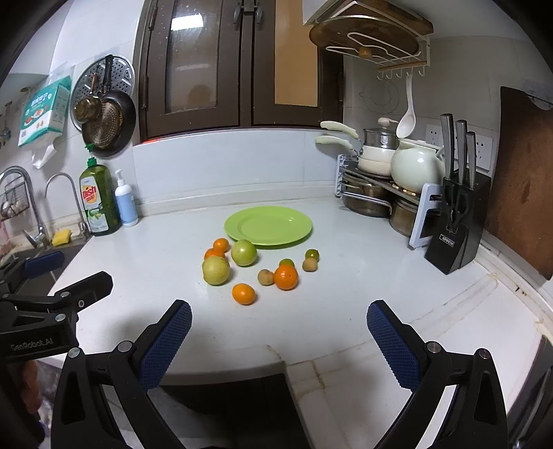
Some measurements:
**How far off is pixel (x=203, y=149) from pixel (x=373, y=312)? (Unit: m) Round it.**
Approx. 0.67 metres

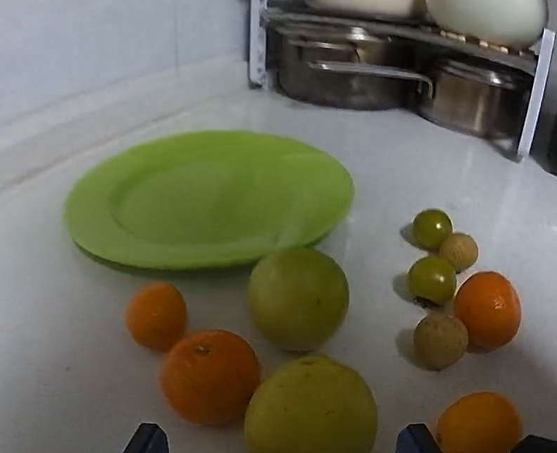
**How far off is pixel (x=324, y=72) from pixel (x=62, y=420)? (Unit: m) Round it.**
Approx. 0.51 metres

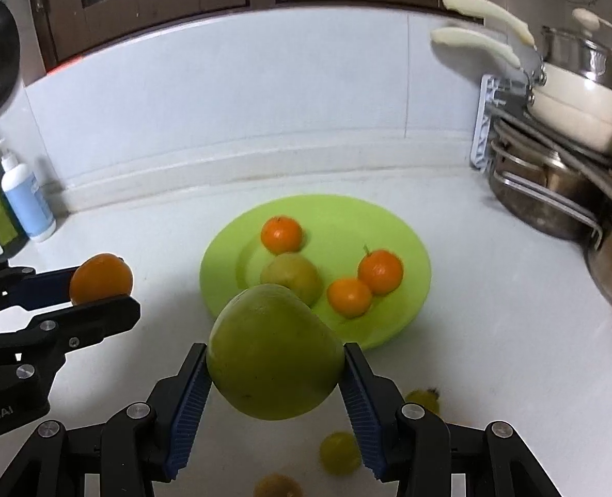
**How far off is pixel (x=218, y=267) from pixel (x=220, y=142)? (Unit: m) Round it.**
Approx. 0.23 metres

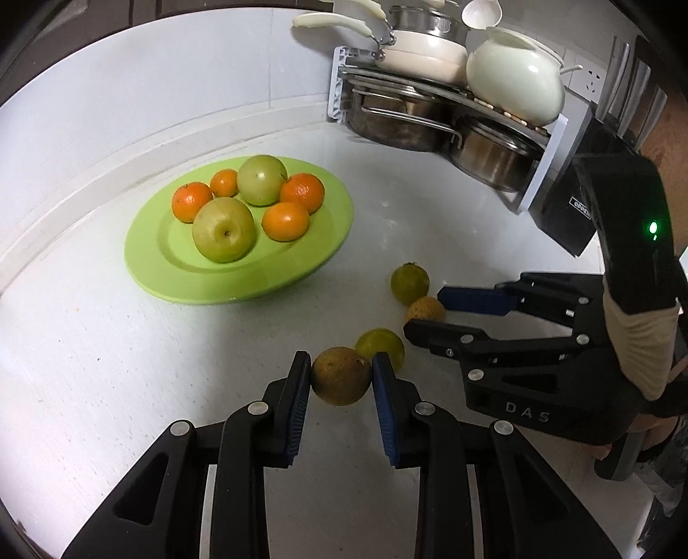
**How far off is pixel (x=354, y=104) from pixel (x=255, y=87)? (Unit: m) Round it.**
Approx. 0.18 metres

